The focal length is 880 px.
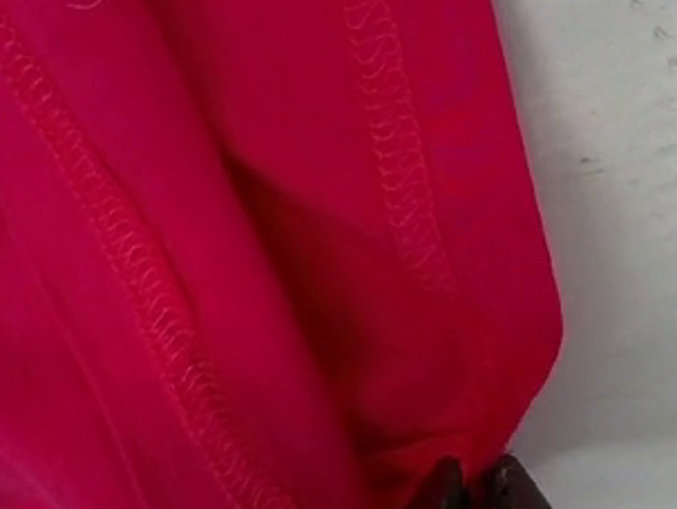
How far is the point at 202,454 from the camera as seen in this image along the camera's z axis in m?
0.14

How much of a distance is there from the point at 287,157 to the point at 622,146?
0.05m

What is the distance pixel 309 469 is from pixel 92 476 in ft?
0.11

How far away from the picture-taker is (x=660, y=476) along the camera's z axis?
0.15 m

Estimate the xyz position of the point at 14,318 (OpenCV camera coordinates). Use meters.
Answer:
(-0.051, 0.011, 0.151)

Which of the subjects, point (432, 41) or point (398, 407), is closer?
point (432, 41)

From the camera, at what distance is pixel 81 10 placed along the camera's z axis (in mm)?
130

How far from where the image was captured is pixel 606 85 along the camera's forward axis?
12.7cm

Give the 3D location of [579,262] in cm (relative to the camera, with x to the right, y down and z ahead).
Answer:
(3.8, 0.1, 13.7)

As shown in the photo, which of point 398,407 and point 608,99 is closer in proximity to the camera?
point 608,99

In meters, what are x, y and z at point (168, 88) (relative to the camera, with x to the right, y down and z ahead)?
(-0.023, -0.023, 0.132)

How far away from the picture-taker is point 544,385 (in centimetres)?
14.6

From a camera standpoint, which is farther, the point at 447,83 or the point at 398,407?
the point at 398,407

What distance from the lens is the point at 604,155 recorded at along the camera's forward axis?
130 millimetres

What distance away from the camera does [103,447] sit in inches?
5.76

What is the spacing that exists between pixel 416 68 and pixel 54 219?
0.06m

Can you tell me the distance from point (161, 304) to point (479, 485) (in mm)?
60

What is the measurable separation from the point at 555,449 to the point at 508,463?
0.01m

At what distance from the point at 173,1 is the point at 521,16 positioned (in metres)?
0.05

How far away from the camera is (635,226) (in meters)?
0.13

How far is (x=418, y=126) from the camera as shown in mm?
129
